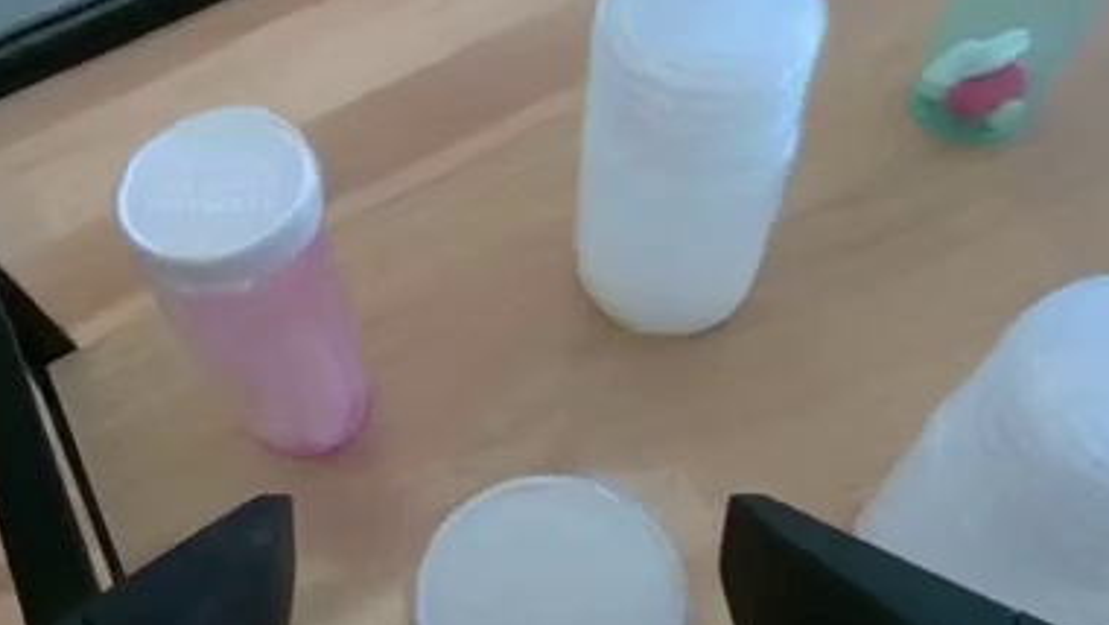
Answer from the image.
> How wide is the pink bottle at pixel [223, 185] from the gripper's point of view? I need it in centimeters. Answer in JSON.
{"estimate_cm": 2.4}
